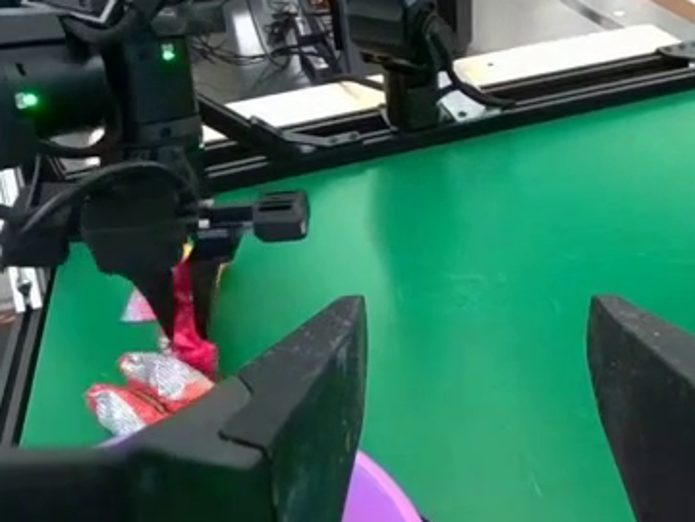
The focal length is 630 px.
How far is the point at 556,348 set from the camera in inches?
16.66

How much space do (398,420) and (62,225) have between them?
23.3cm

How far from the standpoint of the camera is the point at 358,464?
238 millimetres

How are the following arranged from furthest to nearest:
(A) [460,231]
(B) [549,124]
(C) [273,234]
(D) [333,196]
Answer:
(B) [549,124]
(D) [333,196]
(A) [460,231]
(C) [273,234]

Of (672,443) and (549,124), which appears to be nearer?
(672,443)

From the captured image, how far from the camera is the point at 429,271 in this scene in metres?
0.50

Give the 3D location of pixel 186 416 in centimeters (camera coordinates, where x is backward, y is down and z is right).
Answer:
(-6.9, 1.6, -1.7)

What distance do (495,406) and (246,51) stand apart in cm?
264.3

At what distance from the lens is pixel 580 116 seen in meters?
0.65

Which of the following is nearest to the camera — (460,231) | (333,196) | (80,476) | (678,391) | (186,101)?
(80,476)

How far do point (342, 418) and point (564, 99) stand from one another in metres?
0.64

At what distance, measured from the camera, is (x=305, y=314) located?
48.2cm

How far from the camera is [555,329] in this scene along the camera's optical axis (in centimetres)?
43.5

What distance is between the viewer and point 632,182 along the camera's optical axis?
1.806 feet

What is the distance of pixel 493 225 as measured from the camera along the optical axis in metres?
0.53

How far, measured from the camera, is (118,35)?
333mm

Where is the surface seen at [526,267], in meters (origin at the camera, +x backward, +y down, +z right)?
(-0.487, 0.005, 0.142)

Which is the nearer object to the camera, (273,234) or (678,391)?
(678,391)

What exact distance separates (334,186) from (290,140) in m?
0.07

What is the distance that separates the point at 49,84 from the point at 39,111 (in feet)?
0.05

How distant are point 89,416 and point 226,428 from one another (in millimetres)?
412

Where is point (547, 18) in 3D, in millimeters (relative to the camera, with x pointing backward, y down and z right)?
(-2910, -1188, 979)

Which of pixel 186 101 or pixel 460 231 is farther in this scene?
pixel 460 231
